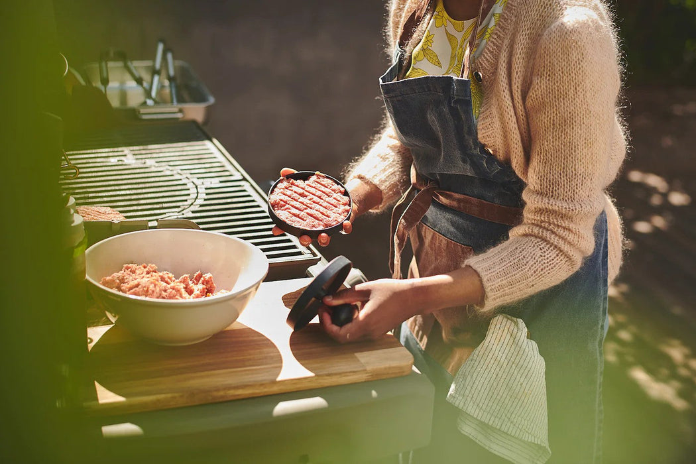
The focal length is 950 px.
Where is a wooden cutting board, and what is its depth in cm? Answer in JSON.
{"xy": [232, 362], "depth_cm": 120.3}
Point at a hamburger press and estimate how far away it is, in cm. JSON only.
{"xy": [319, 292], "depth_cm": 123.0}
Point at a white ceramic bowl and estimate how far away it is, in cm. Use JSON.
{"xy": [177, 261], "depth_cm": 132.0}
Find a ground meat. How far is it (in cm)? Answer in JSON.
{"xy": [159, 282], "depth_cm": 120.3}
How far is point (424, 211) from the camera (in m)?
1.541
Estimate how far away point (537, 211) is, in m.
1.307
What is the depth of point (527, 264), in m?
1.305
